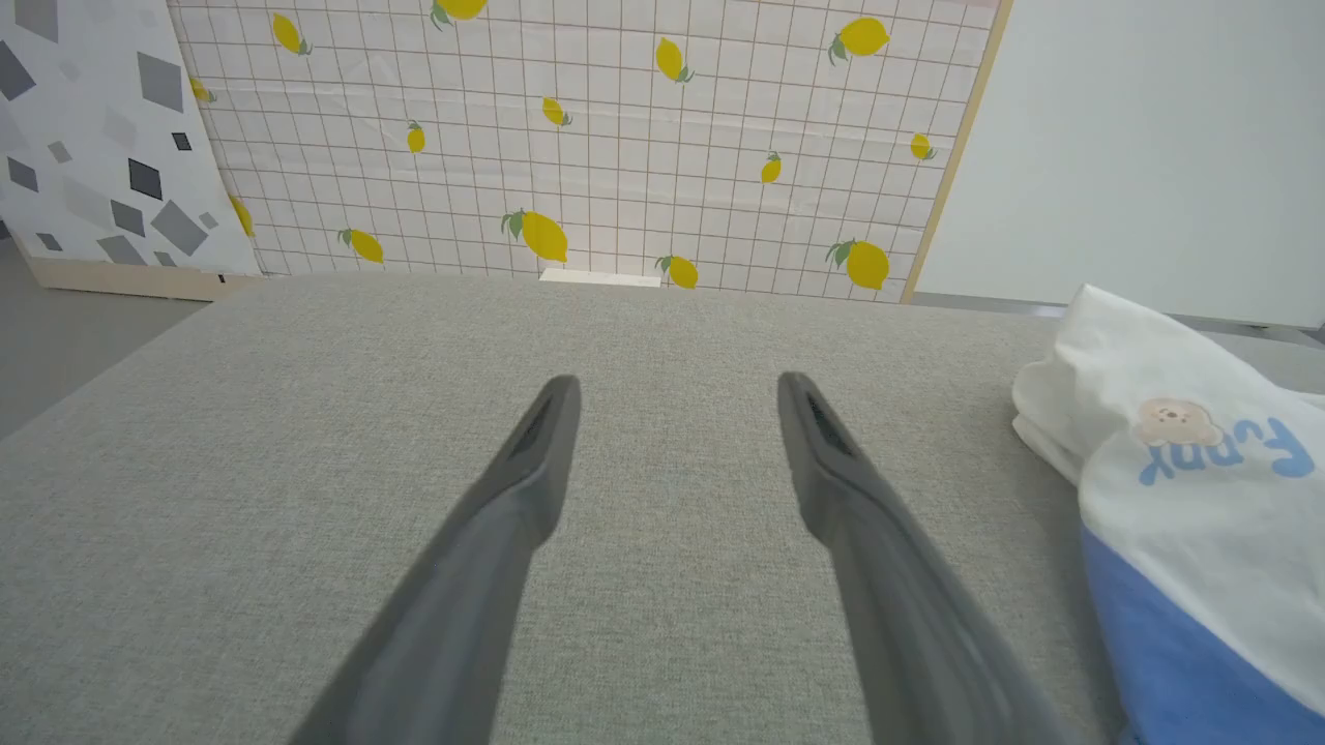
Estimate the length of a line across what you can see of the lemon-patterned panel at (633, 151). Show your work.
Real span ≈ 125.8 cm
Endpoints: (215, 151), (961, 151)
Span in pixels = 961 - 215 = 746 px
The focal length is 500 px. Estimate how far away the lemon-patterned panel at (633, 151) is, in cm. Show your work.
Distance from the camera = focal length × real span / span in pixels = 500 × 125.8 / 746 = 84.3 cm
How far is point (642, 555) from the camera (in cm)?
20.2
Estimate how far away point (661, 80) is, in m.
0.766
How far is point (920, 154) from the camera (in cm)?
80.7
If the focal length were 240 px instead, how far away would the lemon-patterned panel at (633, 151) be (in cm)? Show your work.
Distance from the camera = focal length × real span / span in pixels = 240 × 125.8 / 746 = 40.5 cm
